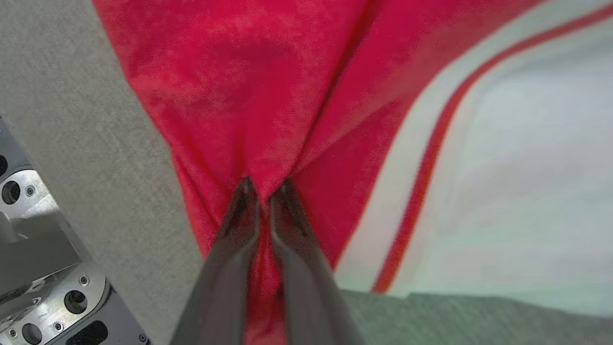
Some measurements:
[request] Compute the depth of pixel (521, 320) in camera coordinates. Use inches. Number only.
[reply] 4.3
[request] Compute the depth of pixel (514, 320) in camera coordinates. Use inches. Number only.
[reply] 4.3
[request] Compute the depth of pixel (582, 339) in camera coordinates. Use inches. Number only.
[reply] 4.2
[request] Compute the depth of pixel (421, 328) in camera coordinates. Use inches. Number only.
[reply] 4.3
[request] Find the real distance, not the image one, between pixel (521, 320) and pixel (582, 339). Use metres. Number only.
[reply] 0.018
